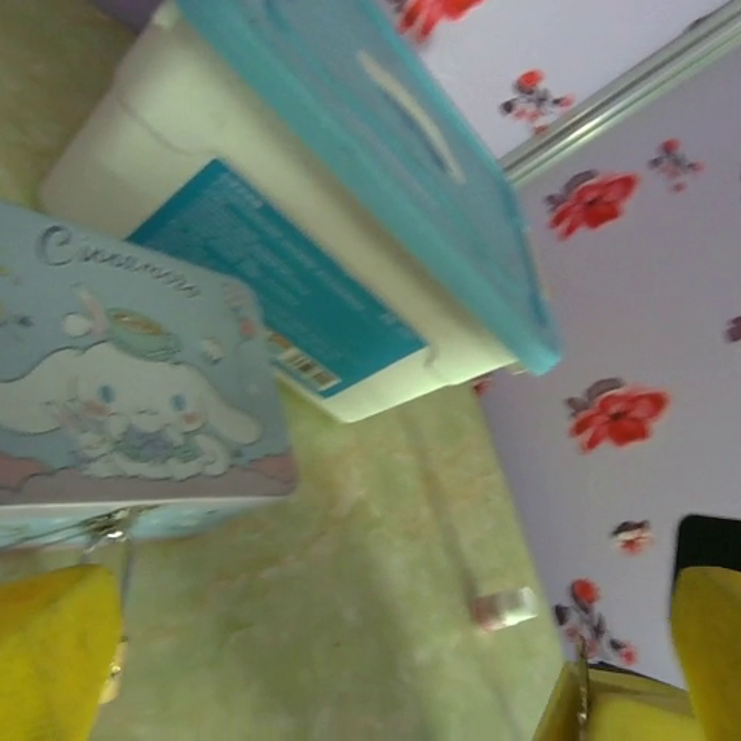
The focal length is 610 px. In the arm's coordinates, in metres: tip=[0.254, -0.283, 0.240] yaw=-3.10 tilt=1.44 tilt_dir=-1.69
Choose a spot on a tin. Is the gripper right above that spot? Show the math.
Tin: at (64, 372)
Spot straight below the gripper: left of the image
Offset right in the image ≈ -0.026 m, after correcting for the viewing angle (in raw pixels, the point is right of the landing spot)
Offset up in the image ≈ 0.121 m
Image right, in the arm's axes = (cos(yaw), sin(yaw)) = (cos(-3.10), sin(-3.10)) = (-0.999, -0.042)
Image up, in the arm's axes = (-sin(yaw), cos(yaw)) = (0.042, -0.999)
Move = offset right · image right + offset up · image up = -0.026 · (-0.999, -0.042) + 0.121 · (0.042, -0.999) = (0.031, -0.120) m
Target = tip + move = (0.254, -0.283) + (0.031, -0.120) = (0.285, -0.403) m
Length of the move = √(0.031² + (-0.120)²) = 0.124 m
Lined up (within 0.02 m)? 0.124 ≥ 0.02, so no
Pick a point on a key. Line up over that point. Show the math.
Key: at (582, 698)
Spot straight below the gripper: left of the image
Offset right in the image ≈ 0.071 m
Offset up in the image ≈ 0.001 m
Image right, in the arm's axes = (cos(yaw), sin(yaw)) = (cos(-3.10), sin(-3.10)) = (-0.999, -0.042)
Image up, in the arm's axes = (-sin(yaw), cos(yaw)) = (0.042, -0.999)
Move = offset right · image right + offset up · image up = 0.071 · (-0.999, -0.042) + 0.001 · (0.042, -0.999) = (-0.071, -0.004) m
Target = tip + move = (0.254, -0.283) + (-0.071, -0.004) = (0.183, -0.287) m
Length of the move = √((-0.071)² + (-0.004)²) = 0.071 m
Lined up before the move (within 0.02 m)? 0.071 ≥ 0.02, so no
